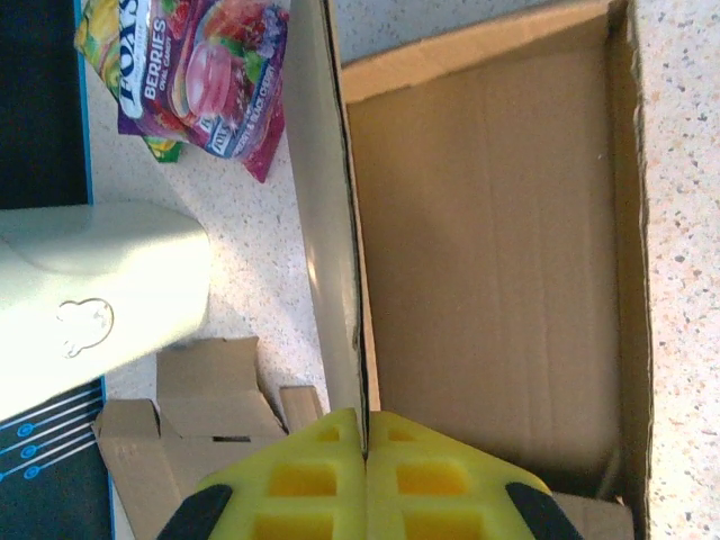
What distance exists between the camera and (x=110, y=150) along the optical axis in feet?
1.517

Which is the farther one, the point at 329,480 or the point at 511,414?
the point at 511,414

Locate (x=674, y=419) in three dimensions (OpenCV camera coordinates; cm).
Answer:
(17.0, 7.9, 23.7)

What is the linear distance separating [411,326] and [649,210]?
149 millimetres

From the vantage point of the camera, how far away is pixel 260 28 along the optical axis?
0.980 feet

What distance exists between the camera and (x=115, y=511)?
70.2 cm

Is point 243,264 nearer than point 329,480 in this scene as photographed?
No

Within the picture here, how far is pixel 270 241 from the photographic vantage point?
14.51 inches

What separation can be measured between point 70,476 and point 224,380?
423mm

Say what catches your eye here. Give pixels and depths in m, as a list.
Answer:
- paper box [495, 259]: 0.259 m

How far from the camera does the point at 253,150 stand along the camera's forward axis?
0.324 metres

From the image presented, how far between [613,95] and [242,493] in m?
0.244

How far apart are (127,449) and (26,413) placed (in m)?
0.135

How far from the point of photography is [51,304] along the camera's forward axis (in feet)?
0.986

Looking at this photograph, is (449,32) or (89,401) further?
(89,401)

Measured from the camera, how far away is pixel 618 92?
0.217m

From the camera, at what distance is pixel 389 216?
283mm

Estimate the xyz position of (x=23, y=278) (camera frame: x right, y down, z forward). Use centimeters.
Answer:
(-22.0, 0.3, 28.3)
